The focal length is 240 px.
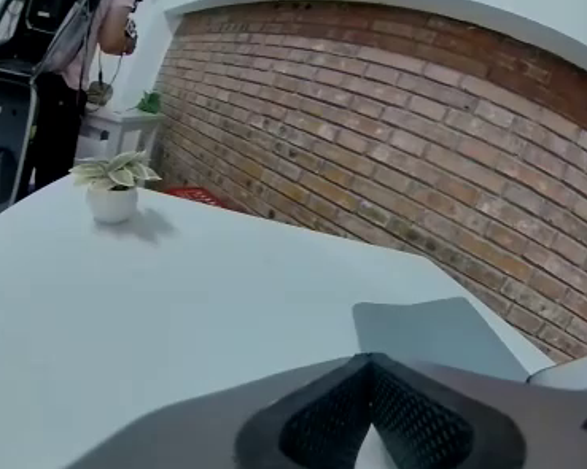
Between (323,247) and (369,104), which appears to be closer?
(323,247)

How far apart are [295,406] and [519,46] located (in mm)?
885

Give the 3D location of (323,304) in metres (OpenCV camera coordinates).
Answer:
(0.033, 0.082, 0.275)

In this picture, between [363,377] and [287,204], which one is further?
[287,204]

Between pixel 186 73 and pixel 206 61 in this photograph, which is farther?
pixel 186 73

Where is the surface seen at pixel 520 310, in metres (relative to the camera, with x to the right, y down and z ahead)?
(0.597, 0.220, 0.445)

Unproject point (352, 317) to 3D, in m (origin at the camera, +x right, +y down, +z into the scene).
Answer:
(0.065, 0.097, 0.265)

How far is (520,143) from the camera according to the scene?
1.357 feet

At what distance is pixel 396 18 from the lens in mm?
571

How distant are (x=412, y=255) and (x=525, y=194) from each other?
0.35 meters

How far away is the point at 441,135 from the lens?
54.3 centimetres

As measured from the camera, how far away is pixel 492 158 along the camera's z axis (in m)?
0.47

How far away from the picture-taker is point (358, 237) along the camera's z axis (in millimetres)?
722

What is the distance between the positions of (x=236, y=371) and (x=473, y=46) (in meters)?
0.88

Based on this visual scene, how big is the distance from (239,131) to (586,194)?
1.23 m

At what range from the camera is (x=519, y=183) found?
16.87 inches

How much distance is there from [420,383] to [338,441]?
41mm

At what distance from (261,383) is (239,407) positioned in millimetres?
20

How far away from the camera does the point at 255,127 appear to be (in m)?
0.95

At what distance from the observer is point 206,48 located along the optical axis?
1.18 metres

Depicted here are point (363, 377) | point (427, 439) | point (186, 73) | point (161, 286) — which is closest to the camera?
point (427, 439)

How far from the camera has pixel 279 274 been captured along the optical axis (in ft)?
1.00

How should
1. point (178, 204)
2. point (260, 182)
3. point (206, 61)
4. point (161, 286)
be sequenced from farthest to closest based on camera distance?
point (206, 61) → point (260, 182) → point (178, 204) → point (161, 286)
